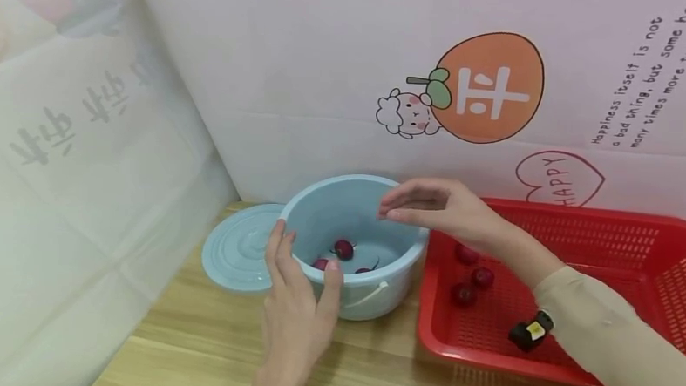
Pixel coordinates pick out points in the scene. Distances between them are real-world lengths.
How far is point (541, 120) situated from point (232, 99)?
1.385ft

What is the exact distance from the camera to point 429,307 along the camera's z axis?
0.486m

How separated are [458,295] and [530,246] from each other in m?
0.190

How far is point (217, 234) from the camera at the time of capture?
2.378ft

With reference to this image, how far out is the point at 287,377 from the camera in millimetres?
420

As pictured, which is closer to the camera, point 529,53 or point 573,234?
point 529,53

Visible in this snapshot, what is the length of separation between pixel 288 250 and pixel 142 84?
318 millimetres

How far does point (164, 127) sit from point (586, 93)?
0.555 meters

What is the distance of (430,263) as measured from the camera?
0.530 m

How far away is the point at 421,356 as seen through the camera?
54.3 cm

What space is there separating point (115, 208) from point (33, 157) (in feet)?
0.426

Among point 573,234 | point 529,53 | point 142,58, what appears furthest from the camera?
point 573,234

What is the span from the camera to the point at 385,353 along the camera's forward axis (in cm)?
55.1

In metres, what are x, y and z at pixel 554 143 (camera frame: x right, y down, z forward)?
(0.263, -0.069, 0.498)

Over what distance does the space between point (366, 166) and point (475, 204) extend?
21.2 centimetres

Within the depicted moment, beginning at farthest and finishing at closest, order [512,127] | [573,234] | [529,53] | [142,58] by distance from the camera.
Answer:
[573,234] > [142,58] > [512,127] > [529,53]

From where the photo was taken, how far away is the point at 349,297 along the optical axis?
50.9 cm

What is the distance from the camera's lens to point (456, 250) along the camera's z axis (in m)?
0.646

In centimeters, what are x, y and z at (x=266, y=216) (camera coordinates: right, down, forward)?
(-13.1, 4.5, 72.6)

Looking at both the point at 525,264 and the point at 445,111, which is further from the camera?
the point at 445,111

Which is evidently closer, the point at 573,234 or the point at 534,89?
the point at 534,89

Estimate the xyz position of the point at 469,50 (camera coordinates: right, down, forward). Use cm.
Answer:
(13.7, -17.2, 43.8)

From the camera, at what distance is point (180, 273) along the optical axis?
0.682 metres
